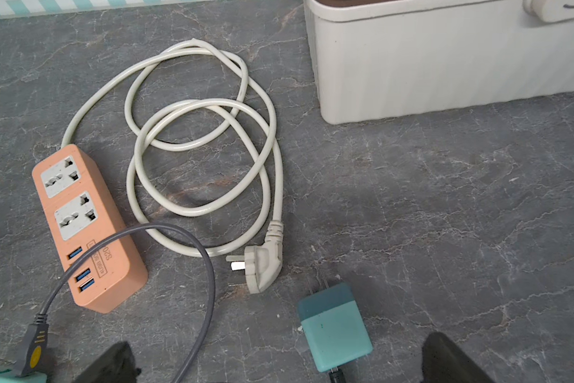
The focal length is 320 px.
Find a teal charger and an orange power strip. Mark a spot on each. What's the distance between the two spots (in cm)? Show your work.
Teal charger: at (335, 332), depth ≈ 22.1 cm
Orange power strip: at (77, 200), depth ≈ 29.5 cm
Gap in the image plane ≈ 24.0 cm
Depth gap = 29.5 - 22.1 = 7.4 cm
Total distance = sqrt(gap in the image plane^2 + depth gap^2) = sqrt(24.0^2 + 7.4^2) = 25.1 cm
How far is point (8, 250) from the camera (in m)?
0.317
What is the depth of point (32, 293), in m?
0.293
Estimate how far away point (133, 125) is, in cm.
36.1
